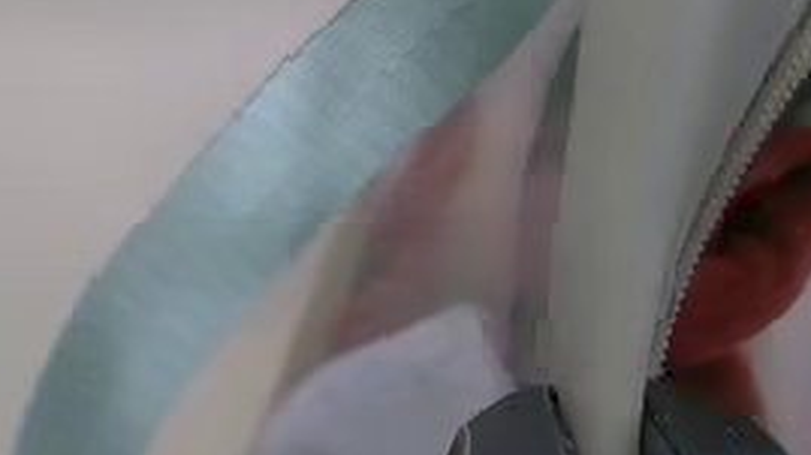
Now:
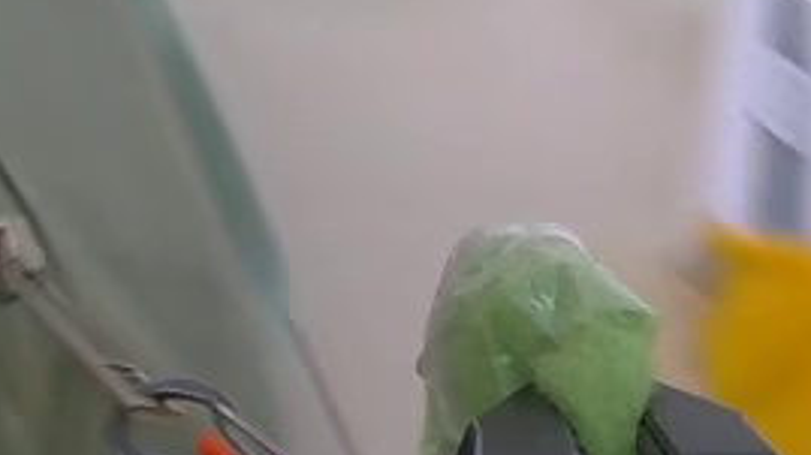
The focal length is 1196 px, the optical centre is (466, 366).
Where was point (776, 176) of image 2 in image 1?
out of view
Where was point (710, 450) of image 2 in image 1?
on the gripper
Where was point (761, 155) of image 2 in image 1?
out of view
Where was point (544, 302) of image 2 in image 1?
moved
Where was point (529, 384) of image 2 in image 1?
moved
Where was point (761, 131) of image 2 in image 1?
out of view
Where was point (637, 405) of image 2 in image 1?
moved
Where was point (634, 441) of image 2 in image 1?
on the gripper
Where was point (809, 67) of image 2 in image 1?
out of view
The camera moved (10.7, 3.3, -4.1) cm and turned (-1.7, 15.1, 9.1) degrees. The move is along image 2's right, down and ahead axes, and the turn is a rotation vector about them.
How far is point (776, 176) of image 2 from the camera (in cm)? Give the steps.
In image 1: out of view, so can't triangulate
Depth by eye ≈ 47.8 cm
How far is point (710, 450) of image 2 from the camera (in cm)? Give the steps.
In image 1: it moves with the camera, so can't triangulate
Depth by eye ≈ 7.9 cm
